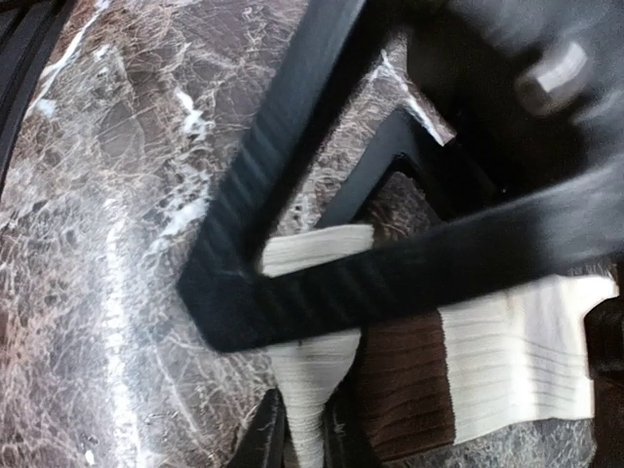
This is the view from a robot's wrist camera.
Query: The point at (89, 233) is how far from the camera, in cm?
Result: Somewhere near 10.2 centimetres.
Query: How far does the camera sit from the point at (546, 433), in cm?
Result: Maybe 11.0 centimetres.
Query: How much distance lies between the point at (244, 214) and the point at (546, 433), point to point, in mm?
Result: The distance is about 172 millimetres.
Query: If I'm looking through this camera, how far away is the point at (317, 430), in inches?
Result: Roughly 2.9 inches.
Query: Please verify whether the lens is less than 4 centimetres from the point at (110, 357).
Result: No
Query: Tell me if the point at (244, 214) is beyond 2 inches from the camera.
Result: No
